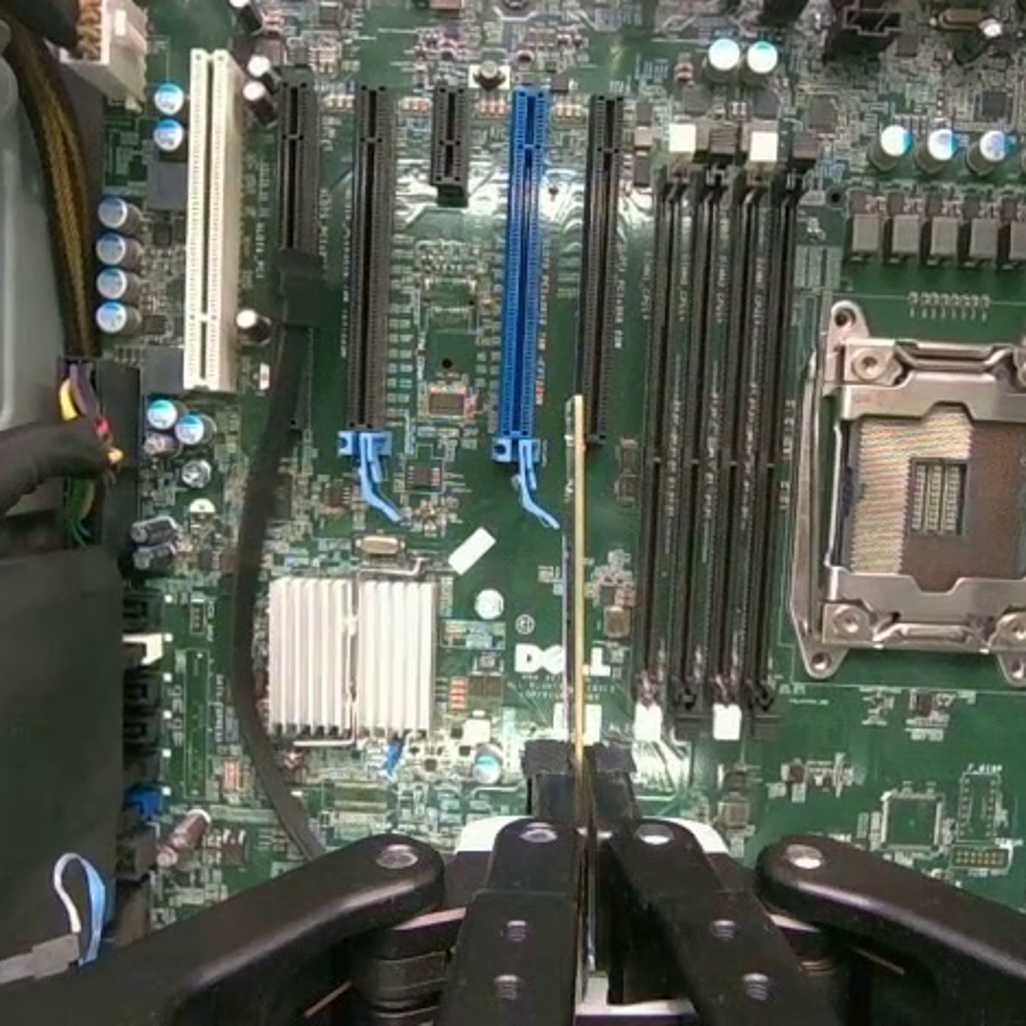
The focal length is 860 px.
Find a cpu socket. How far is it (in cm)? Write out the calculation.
Position in the image: (937, 447)
Edge pixels: (928, 650), (945, 344)
Size in pixels = sqrt((945 - 928)**2 + (650 - 344)**2) = 306 px
Actual size ~ 8.3 cm
Depth = focal length * actual size / size in pixels = 860 * 8.3 / 306 = 23.3 cm
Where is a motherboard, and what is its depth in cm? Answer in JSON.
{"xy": [727, 316], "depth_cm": 23.2}
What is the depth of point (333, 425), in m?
0.237
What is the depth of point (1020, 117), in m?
0.229
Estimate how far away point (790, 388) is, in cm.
23.4
